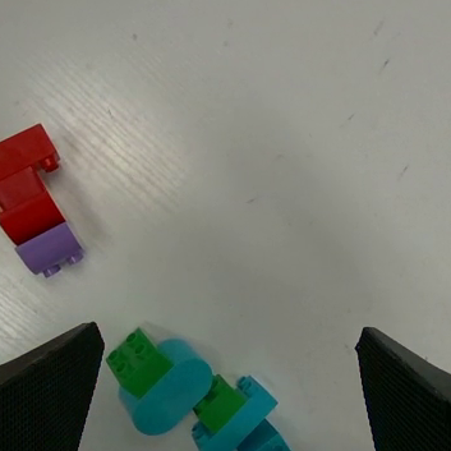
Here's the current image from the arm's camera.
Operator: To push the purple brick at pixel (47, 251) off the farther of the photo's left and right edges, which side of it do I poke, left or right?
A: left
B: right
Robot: A
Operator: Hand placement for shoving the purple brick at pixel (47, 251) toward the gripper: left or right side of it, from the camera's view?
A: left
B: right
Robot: A
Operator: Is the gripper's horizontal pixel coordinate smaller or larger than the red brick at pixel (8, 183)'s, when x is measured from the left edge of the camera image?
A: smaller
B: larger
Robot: B
